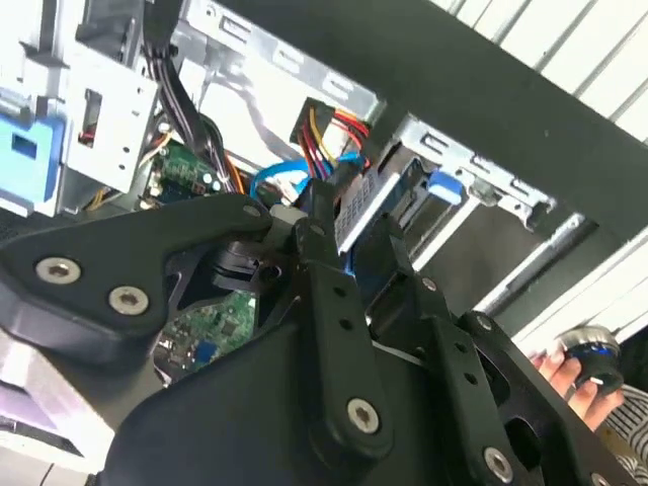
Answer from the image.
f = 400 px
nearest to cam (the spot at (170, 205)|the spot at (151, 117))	the spot at (170, 205)
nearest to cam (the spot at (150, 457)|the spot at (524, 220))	the spot at (150, 457)
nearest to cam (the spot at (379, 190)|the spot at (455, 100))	the spot at (455, 100)
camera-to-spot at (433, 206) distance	204 mm
